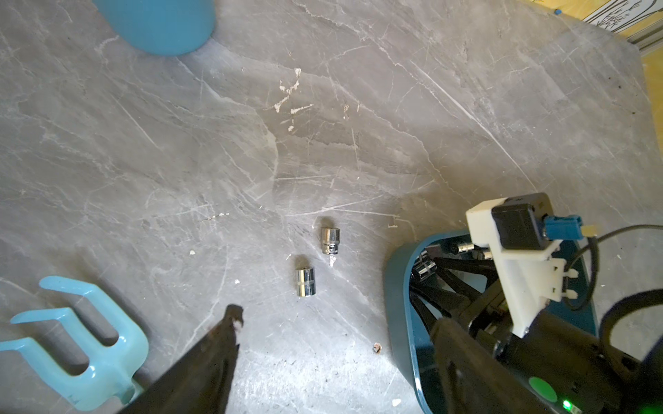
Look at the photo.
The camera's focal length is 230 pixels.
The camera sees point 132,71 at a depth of 228 mm.
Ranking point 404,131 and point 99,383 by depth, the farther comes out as point 404,131.
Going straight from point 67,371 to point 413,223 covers 347 mm.
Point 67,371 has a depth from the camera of 186 mm.
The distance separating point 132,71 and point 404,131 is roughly 305 mm.
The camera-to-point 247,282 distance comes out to 230 mm.
